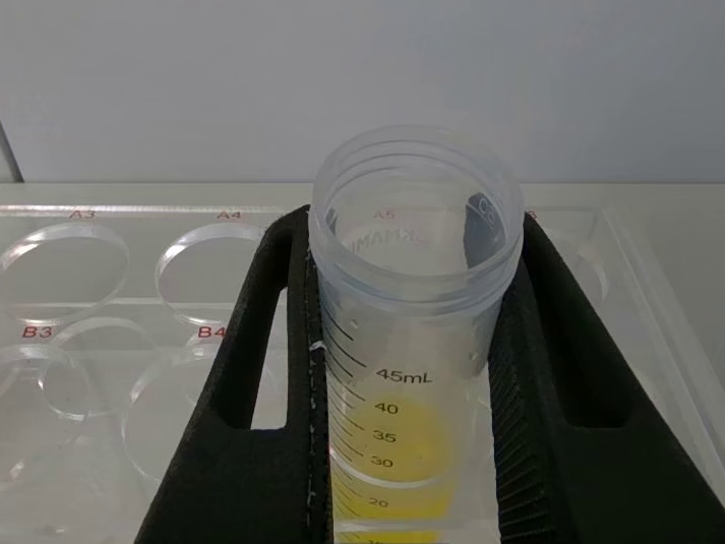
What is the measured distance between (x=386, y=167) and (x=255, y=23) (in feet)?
0.403

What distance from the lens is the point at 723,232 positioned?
0.910ft

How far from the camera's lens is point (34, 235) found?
25.1 cm

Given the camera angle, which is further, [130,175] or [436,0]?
[130,175]

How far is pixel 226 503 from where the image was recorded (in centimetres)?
8.5

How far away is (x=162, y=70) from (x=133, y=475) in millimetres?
147

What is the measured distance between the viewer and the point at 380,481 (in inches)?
5.95

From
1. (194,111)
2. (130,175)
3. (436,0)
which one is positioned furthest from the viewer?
(130,175)

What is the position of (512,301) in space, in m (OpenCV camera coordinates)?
(0.027, 0.005, 0.122)

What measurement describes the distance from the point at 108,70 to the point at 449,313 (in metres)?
0.187

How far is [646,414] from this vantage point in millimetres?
97

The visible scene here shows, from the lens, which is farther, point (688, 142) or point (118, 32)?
point (688, 142)

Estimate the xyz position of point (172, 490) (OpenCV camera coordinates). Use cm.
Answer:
(-2.5, 2.8, 8.6)

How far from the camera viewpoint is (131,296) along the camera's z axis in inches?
8.89

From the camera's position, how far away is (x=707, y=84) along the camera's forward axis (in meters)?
0.262

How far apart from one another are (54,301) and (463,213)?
0.154m

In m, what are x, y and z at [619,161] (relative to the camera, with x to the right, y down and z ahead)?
(0.111, -0.048, 0.289)

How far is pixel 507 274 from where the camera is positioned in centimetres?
12.1

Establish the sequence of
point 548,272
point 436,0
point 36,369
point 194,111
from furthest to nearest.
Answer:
point 194,111 → point 436,0 → point 36,369 → point 548,272

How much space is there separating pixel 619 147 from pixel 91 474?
23.7 centimetres

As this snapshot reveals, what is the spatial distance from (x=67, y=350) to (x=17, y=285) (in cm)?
3.9

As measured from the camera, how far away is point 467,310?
0.118m

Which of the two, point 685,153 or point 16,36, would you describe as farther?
point 685,153
